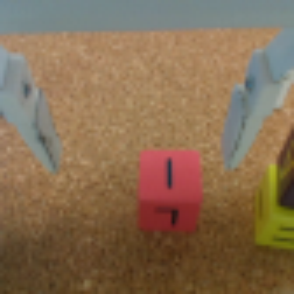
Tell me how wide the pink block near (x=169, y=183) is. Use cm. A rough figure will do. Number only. 3
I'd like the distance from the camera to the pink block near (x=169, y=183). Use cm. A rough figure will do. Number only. 20
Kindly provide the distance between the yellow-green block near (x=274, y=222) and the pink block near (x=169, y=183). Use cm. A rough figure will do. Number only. 6
